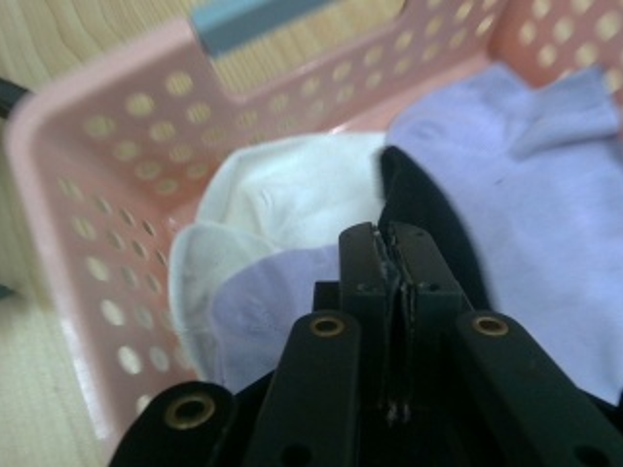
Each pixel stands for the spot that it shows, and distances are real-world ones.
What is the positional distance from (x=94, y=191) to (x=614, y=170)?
20.4 centimetres

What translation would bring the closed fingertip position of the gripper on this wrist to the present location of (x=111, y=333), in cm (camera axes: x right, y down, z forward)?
(-7.3, 2.1, 1.0)

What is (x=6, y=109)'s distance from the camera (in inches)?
8.03

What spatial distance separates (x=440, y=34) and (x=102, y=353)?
0.592 ft

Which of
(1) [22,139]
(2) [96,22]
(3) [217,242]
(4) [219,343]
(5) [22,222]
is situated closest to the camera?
(1) [22,139]

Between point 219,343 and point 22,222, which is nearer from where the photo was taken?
point 219,343

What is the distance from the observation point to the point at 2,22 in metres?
0.260

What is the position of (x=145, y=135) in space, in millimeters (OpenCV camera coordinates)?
(-61, -36, 161)

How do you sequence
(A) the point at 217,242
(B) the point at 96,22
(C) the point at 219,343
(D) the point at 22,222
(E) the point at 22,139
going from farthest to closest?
(B) the point at 96,22 > (D) the point at 22,222 > (A) the point at 217,242 > (C) the point at 219,343 > (E) the point at 22,139

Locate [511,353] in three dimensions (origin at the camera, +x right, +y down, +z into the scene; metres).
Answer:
(0.030, 0.018, 0.062)

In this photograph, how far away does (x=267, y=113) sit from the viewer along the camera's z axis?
181 mm

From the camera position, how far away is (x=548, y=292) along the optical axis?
0.169m

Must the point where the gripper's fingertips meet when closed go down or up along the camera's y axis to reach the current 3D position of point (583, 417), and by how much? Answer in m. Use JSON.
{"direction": "down", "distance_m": 0.016}

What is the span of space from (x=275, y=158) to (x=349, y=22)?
0.304ft

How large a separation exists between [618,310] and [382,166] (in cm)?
11.6

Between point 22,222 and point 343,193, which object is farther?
point 22,222

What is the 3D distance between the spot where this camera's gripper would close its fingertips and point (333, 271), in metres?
0.069

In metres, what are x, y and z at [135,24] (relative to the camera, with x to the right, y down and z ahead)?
(-0.100, -0.119, 0.248)

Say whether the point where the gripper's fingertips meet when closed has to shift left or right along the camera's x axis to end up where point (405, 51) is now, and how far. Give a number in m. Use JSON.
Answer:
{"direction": "right", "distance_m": 0.025}

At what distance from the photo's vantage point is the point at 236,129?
0.592ft

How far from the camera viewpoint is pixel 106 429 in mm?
103

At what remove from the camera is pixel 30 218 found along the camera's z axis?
12.4 cm

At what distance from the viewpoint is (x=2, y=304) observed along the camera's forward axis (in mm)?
210

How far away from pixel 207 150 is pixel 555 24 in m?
0.157

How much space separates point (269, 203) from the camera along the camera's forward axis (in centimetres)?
19.7

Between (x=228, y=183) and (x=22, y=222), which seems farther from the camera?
(x=22, y=222)

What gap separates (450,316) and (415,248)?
2.2cm
